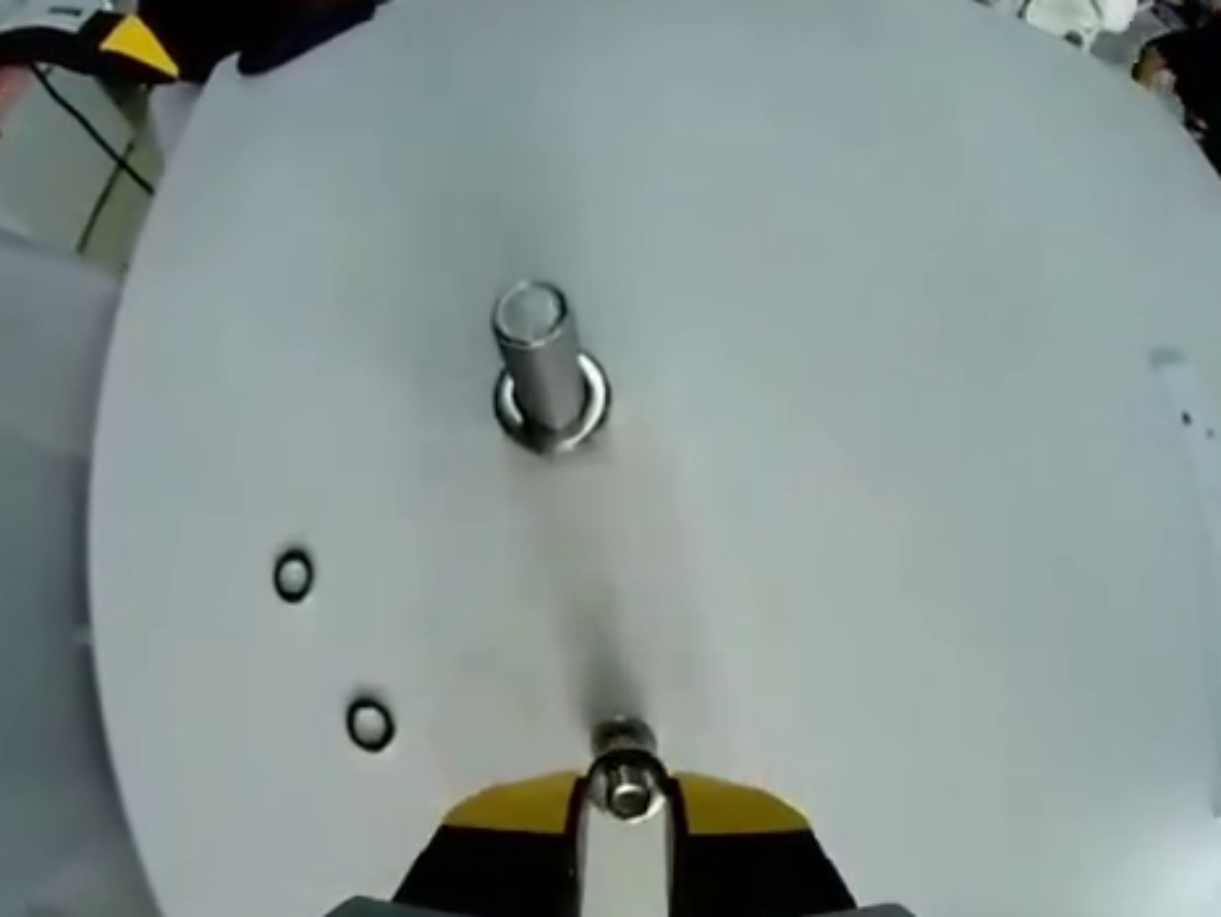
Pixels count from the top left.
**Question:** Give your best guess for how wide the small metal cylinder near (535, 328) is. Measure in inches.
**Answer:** 0.7 inches

